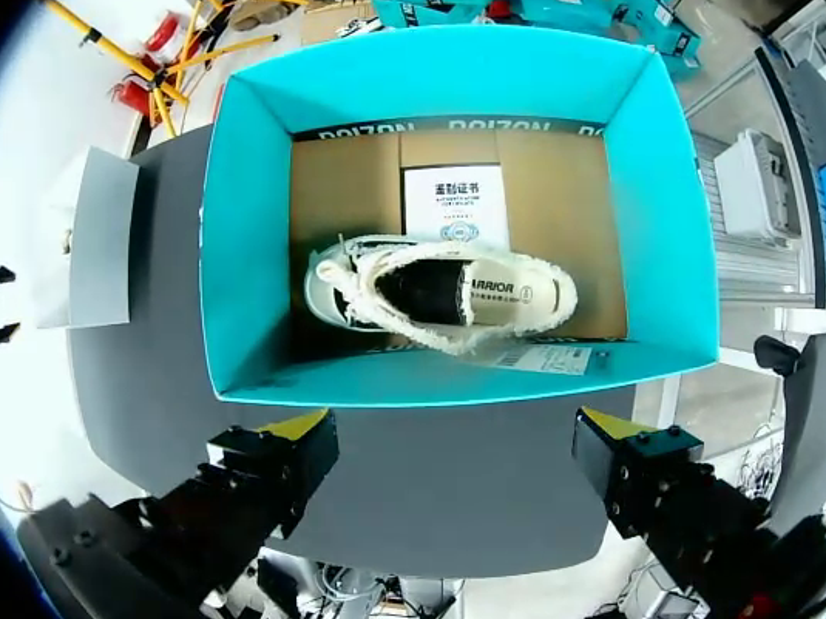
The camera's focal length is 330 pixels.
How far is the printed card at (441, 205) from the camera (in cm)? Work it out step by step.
Actual span ≈ 11.2 cm
Endpoints: (403, 205), (505, 205)
Span in the image = 505 − 403 = 102 px
Depth = focal length × actual span ÷ span in the image = 330 × 11.2 ÷ 102 = 36.2 cm
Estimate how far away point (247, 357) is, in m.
0.24
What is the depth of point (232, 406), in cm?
34.7
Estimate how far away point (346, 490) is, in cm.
35.0
